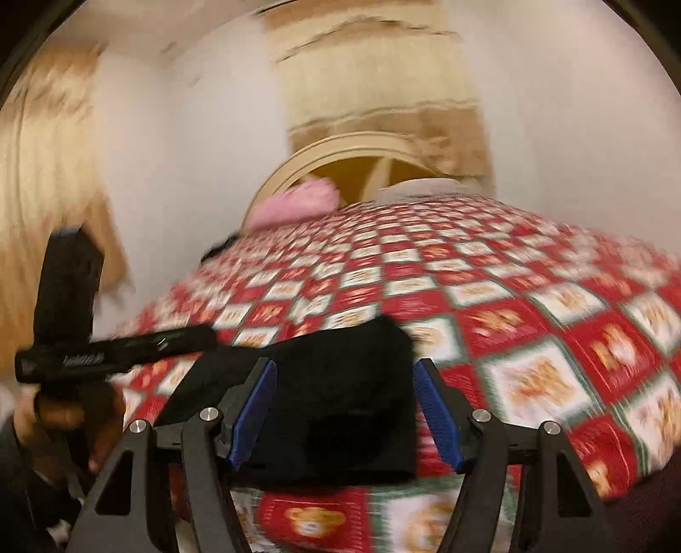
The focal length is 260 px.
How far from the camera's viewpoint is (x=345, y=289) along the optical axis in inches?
19.62

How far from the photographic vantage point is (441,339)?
0.24 metres

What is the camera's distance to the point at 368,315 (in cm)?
35.7

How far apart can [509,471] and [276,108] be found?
7.450 feet

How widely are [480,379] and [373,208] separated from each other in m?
1.39

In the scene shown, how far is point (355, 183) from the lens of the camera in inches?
69.89

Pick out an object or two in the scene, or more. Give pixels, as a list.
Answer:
- pants (340, 396)

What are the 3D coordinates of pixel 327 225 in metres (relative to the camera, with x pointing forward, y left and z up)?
(1.246, 0.078, 0.328)

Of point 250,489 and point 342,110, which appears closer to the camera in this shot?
point 250,489

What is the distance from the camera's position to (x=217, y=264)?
1081 millimetres

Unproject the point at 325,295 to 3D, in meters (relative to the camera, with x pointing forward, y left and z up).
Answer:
(0.502, 0.033, -0.006)

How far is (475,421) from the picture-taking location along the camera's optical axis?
6.8 centimetres

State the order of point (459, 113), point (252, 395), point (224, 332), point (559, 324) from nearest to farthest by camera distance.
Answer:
point (252, 395) → point (559, 324) → point (224, 332) → point (459, 113)

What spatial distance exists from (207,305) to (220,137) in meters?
1.92

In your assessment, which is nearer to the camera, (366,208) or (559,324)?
(559,324)

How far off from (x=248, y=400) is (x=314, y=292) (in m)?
0.45

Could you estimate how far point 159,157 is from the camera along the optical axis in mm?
1604

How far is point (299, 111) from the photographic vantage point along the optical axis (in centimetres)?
160.4
